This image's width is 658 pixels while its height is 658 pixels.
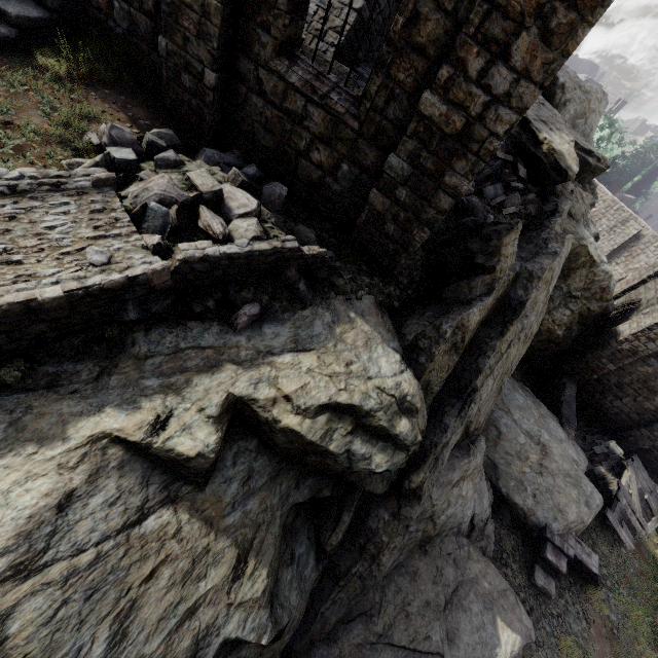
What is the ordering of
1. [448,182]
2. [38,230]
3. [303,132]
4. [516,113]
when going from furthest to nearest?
1. [303,132]
2. [448,182]
3. [516,113]
4. [38,230]

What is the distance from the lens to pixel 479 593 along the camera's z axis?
29.5 feet

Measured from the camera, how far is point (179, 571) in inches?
152

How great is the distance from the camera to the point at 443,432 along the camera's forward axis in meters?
7.27

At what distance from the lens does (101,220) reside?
433cm

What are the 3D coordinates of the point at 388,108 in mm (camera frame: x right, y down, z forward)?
(976, -3640, 5430)

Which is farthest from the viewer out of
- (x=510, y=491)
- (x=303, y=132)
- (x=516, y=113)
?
(x=510, y=491)

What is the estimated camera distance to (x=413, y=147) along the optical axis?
526 cm

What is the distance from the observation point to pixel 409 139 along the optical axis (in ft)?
17.1

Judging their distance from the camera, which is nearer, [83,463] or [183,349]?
[83,463]

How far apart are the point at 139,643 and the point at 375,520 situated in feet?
14.3

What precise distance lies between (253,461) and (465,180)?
5446 mm

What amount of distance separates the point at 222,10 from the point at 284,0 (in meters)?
1.07

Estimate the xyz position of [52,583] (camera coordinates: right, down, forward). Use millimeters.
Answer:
(-2571, 2370, 3064)

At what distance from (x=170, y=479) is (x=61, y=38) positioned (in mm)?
8607

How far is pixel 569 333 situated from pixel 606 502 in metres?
8.05

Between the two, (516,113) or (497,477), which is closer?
(516,113)

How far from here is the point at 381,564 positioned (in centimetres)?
645

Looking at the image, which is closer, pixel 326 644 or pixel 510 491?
pixel 326 644

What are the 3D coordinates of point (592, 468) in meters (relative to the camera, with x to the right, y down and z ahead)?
(13.10, 6.92, 16.34)

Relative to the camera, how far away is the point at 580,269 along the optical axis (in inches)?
587

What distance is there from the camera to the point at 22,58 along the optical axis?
20.9ft

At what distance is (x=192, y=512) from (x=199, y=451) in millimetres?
866
